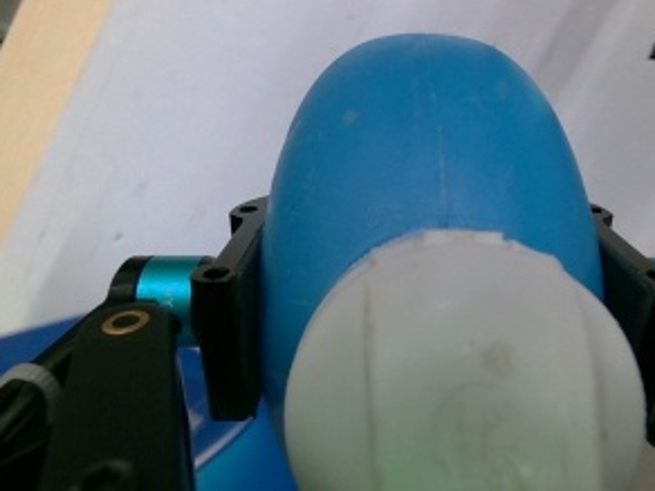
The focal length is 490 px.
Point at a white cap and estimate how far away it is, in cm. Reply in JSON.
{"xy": [465, 388], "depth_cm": 5.2}
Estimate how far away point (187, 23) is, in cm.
39.9
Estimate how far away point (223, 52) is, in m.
0.40
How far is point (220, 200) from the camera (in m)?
0.40
